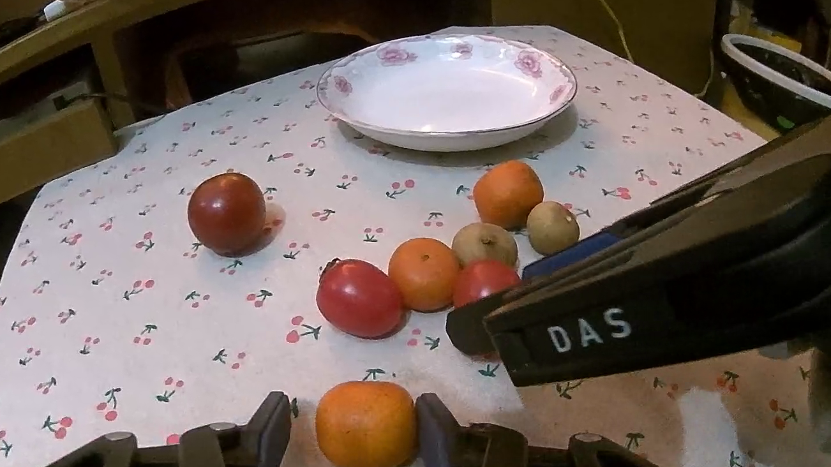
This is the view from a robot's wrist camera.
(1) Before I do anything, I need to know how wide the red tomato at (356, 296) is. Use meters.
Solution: 0.035 meters
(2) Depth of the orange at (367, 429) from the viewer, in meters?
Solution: 0.141 meters
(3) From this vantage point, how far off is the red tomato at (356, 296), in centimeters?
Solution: 18.7 centimeters
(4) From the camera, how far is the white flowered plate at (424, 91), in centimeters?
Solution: 34.5 centimeters
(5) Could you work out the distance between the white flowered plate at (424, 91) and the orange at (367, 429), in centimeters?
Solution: 28.9 centimeters
